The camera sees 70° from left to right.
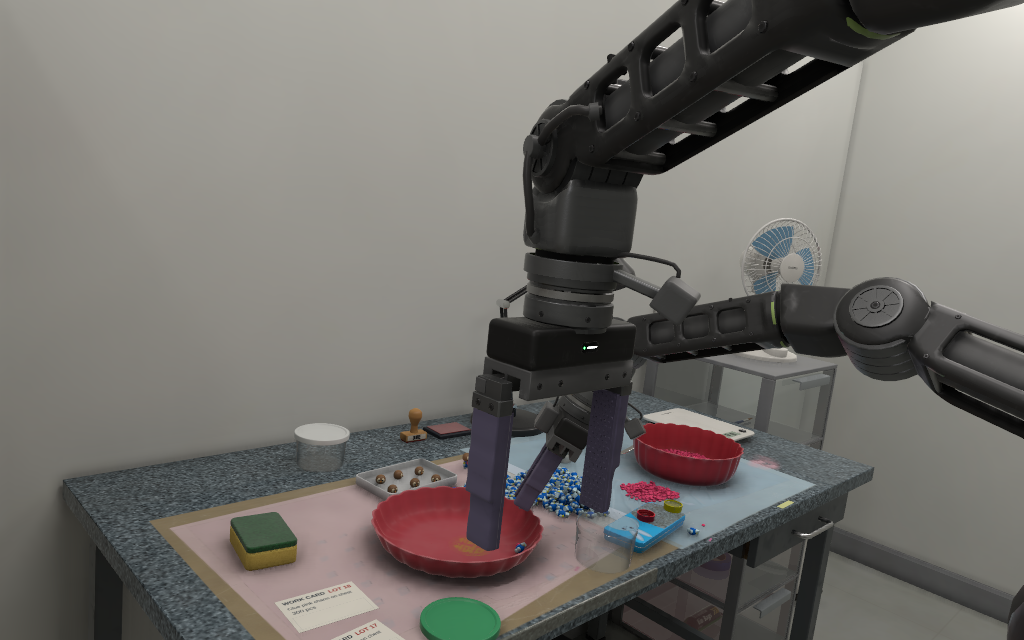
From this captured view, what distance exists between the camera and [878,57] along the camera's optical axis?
2763mm

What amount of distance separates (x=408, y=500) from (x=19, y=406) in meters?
0.584

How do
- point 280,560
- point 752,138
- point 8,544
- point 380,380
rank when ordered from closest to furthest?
point 280,560 < point 8,544 < point 380,380 < point 752,138

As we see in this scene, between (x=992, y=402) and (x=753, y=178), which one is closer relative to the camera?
(x=992, y=402)

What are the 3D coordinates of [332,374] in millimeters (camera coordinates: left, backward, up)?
(351, -1430, -106)

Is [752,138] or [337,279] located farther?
[752,138]

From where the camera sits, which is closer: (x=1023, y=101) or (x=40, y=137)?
(x=40, y=137)

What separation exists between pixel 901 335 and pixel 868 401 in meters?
2.316

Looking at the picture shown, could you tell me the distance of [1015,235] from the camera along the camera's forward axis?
2472 mm

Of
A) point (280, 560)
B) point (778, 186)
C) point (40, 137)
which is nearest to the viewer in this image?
point (280, 560)

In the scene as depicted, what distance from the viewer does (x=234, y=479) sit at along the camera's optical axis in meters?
1.194

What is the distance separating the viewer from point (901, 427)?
2750mm

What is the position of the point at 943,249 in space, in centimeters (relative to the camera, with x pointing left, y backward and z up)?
(-154.9, -262.9, 25.3)

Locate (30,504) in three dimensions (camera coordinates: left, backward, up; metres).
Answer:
(0.727, -1.106, -0.279)

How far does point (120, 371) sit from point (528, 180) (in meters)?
0.940

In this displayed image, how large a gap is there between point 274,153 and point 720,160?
1.447 metres

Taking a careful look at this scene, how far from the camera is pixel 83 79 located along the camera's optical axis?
3.445 feet

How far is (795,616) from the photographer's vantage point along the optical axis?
1697mm

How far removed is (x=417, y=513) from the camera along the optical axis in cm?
111.9

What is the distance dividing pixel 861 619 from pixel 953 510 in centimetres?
56.1

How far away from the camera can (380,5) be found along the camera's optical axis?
135.2cm

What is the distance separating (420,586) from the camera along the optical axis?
36.63 inches

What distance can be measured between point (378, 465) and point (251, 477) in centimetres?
22.0
